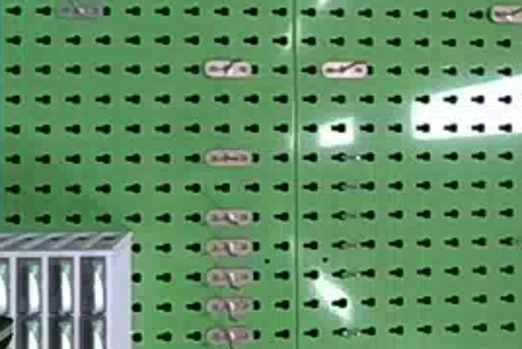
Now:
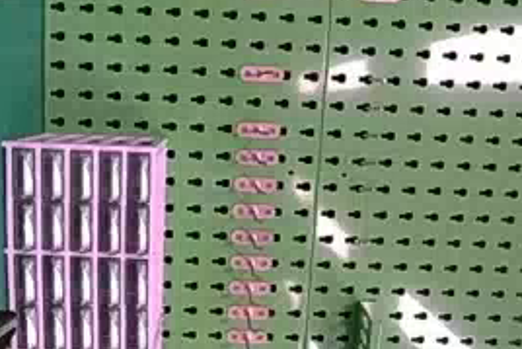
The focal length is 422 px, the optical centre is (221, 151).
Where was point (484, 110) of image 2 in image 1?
[465, 181]
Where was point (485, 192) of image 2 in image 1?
[479, 270]
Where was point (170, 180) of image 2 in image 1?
[136, 276]
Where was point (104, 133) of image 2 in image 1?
[63, 230]
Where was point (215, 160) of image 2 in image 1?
[184, 253]
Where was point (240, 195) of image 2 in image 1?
[214, 290]
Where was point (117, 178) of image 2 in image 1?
[69, 287]
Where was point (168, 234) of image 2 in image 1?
[136, 338]
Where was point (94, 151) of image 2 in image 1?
[43, 257]
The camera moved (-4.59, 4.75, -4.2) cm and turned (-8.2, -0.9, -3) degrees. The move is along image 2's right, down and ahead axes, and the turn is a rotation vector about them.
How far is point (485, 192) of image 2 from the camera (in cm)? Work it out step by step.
In image 1: (479, 270)
Lens distortion: small
With the camera's turn undone = (479, 270) rotated by (8.2, 0.9, 3) degrees = (475, 221)
Disparity in y = 221 - 192 = 29 px
Pixels from centre = 221 - 151 = 70 px
Depth = (focal length * move down - pixels from centre * move ahead) / disparity = (422 * 4.75 - 70 * (-4.2)) / 29 = (2004.5 - (-294)) / 29 = 2298.5 / 29 = 79.3 cm
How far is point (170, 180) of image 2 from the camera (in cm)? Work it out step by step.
In image 1: (136, 276)
Lens distortion: small
With the camera's turn undone = (136, 276) rotated by (8.2, 0.9, 3) degrees = (141, 208)
Disparity in x = 141 - 170 = -29 px
Pixels from centre = 141 - 221 = -80 px
Depth = (focal length * move right - pixels from centre * move ahead) / disparity = (422 * (-4.59) - (-80) * (-4.2)) / (-29) = (-1936.98 - 336) / (-29) = -2272.98 / (-29) = 78.4 cm
